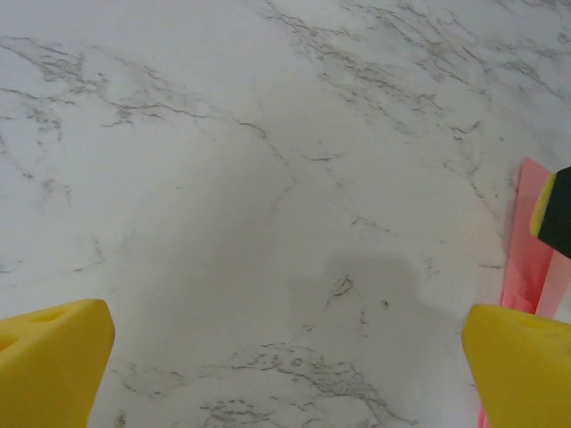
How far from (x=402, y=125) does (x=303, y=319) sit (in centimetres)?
13.6

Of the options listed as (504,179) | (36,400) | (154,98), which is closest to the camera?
(36,400)

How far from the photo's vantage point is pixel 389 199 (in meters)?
0.20

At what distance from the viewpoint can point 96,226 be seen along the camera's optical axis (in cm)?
15.5

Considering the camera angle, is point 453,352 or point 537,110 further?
point 537,110

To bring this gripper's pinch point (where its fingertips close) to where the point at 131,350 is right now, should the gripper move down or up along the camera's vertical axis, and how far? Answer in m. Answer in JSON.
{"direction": "down", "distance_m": 0.029}

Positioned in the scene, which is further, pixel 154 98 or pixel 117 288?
pixel 154 98

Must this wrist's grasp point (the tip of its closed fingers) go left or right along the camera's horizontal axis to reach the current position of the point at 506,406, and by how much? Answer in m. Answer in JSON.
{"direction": "right", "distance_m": 0.049}

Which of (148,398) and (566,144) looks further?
(566,144)

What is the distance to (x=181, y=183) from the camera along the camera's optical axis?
0.17 m

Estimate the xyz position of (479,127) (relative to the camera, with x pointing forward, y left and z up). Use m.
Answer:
(0.243, -0.137, 0.060)

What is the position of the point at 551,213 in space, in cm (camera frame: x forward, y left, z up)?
(17.3, -13.4, -0.1)

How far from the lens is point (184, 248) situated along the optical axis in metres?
0.16

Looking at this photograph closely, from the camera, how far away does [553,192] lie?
0.17 m

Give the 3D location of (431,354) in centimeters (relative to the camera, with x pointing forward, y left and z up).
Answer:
(19.0, -8.1, -7.8)

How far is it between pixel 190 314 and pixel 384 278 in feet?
0.34

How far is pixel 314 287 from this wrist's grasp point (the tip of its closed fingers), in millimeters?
85

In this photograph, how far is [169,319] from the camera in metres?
0.15

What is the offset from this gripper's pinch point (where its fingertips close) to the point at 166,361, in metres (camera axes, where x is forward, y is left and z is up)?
(0.055, 0.052, -0.035)

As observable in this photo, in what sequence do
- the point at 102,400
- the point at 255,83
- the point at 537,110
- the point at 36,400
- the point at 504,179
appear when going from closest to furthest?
the point at 36,400, the point at 102,400, the point at 255,83, the point at 504,179, the point at 537,110

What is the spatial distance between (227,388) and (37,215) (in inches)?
4.41

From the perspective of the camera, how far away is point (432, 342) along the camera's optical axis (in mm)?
192

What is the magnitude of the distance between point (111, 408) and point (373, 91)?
0.713 feet

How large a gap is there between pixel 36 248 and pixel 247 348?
0.10 metres

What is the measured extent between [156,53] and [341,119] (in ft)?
0.35

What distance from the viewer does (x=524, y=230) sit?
23.1 centimetres

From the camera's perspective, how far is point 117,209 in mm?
159
